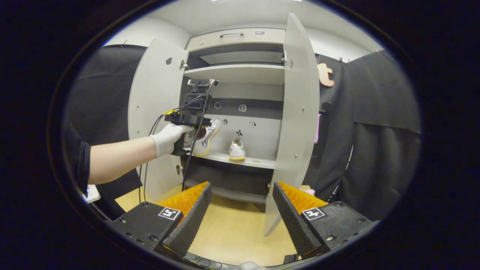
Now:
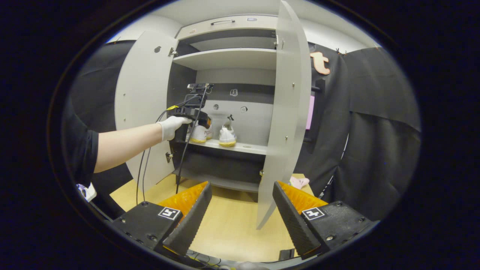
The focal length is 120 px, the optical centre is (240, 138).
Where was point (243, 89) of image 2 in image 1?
[252, 105]
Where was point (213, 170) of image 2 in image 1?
[222, 182]
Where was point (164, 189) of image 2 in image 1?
hidden
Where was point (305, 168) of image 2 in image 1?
[311, 181]
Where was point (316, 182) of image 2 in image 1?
[321, 193]
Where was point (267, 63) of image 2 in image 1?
[275, 79]
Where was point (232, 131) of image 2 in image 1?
[242, 147]
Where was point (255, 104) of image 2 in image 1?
[263, 119]
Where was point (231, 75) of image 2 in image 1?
[240, 90]
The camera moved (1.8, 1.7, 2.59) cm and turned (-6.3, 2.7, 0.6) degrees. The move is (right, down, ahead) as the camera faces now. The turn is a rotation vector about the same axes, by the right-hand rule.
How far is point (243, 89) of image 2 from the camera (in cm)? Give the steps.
Same point in image 1: (252, 105)
Lens distortion: too large to triangulate
Depth by eye ≈ 63.4 cm
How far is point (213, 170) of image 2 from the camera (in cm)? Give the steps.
Same point in image 1: (222, 182)
Lens distortion: too large to triangulate
Depth by eye ≈ 60.5 cm
